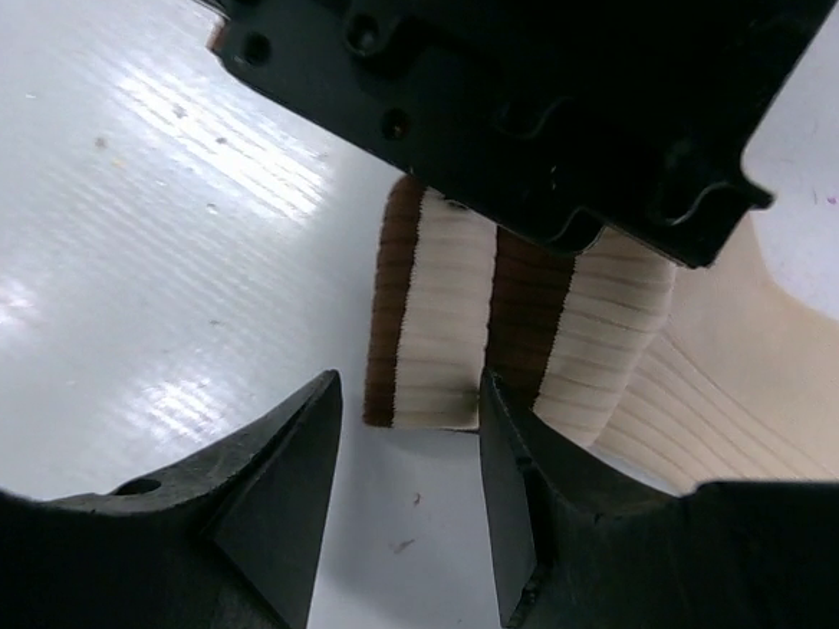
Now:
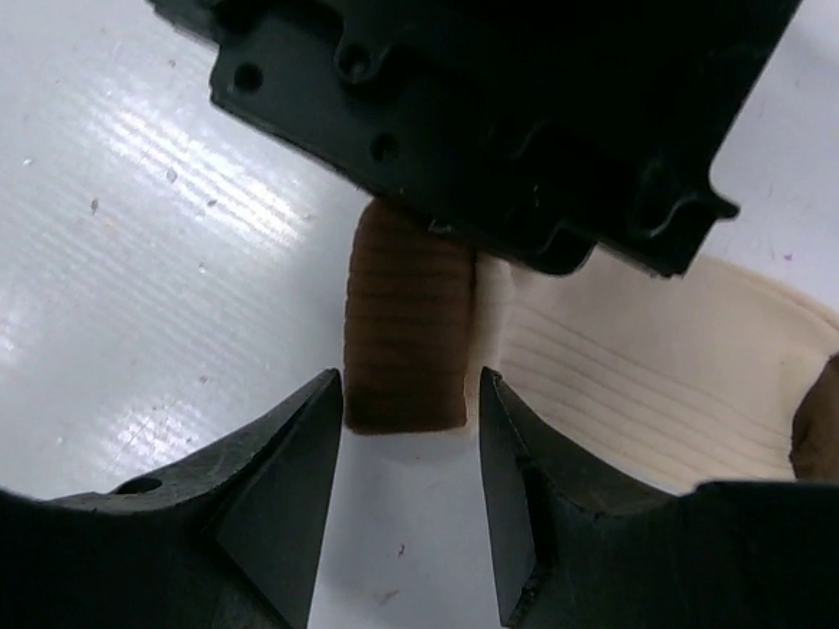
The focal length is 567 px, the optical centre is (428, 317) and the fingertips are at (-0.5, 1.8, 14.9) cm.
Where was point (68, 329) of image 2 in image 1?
[77, 270]
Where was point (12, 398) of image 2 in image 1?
[24, 341]
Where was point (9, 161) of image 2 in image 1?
[12, 96]
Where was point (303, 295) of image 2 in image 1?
[317, 238]
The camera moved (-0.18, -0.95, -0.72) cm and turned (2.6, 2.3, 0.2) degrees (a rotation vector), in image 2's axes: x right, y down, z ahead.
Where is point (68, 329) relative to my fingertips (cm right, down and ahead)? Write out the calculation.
Match in image 1: (77, 270)
Lens distortion: small
Corrected for the turn = (77, 270) rotated by (-2.6, -2.3, -0.2) degrees = (46, 296)
Shift in y = 296 − 329 = -33 px
Pixels from centre = 296 − 317 = -21 px
Depth = (focal length × move down − pixels from centre × move ahead) ÷ shift = (567 × (-0.95) − (-21) × (-0.72)) ÷ (-33) = (-538.65 − 15.12) ÷ (-33) = -553.77 ÷ (-33) = 16.8 cm
Right of the camera = (x − centre x) × depth ÷ focal length = (68 − 428) × 16.8 ÷ 567 = -10.7 cm
Down from the camera = (y − centre y) × depth ÷ focal length = (329 − 317) × 16.8 ÷ 567 = 0.4 cm
Offset = (right, down, depth) − fingertips = (-10.7, 0.4, 16.8) − (-0.5, 1.8, 14.9) = (-10.2, -1.4, 1.9) cm
If I closed now, would that point be between the fingertips? no
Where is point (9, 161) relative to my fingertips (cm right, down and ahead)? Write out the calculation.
Match in image 1: (12, 96)
Lens distortion: small
Corrected for the turn = (12, 96) rotated by (-2.6, -2.3, -0.2) degrees = (-17, 120)
Shift in y = 120 − 161 = -41 px
Pixels from centre = 120 − 317 = -197 px
Depth = (focal length × move down − pixels from centre × move ahead) ÷ shift = (567 × (-0.95) − (-197) × (-0.72)) ÷ (-41) = (-538.65 − 141.84) ÷ (-41) = -680.49 ÷ (-41) = 16.6 cm
Right of the camera ≈ -12.5 cm
Down from the camera ≈ -4.6 cm
Offset = (right, down, depth) − fingertips = (-12.5, -4.6, 16.6) − (-0.5, 1.8, 14.9) = (-12.0, -6.4, 1.7) cm
If I closed now, would that point be between the fingertips? no
